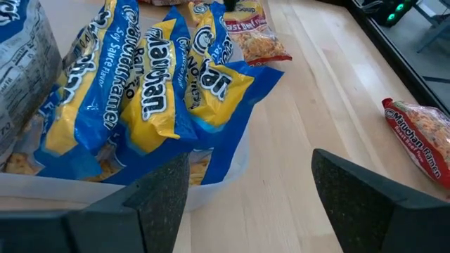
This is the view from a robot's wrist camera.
Question: sideways offset the red Maruchan packet at column 419, row 123 vs gripper
Answer in centimetres. A rough figure will do. Don't use digits.
Answer: Twenty-three centimetres right.

Question: I want to know how far the red Maruchan packet at column 419, row 123 is from the camera. Answer in centimetres. A rough figure will do. Don't use digits.
Answer: Twenty-eight centimetres.

